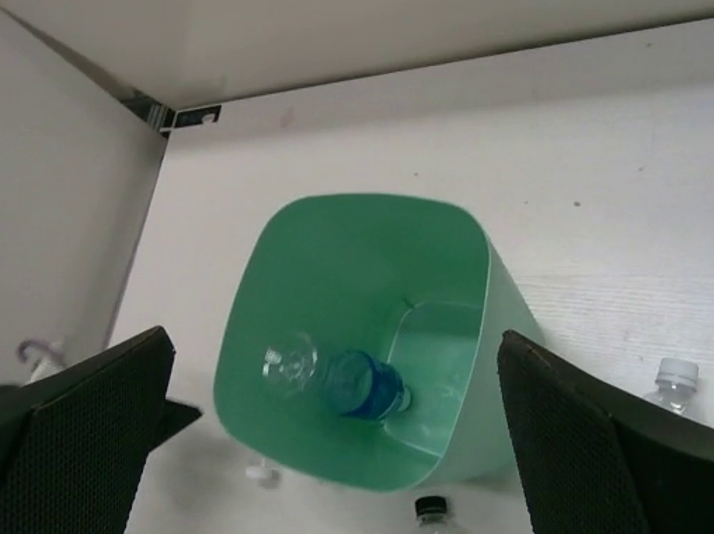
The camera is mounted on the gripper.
[INFO] pixel of the bin: (328,212)
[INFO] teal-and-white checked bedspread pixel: No teal-and-white checked bedspread visible
[INFO] can see the blue label: Yes
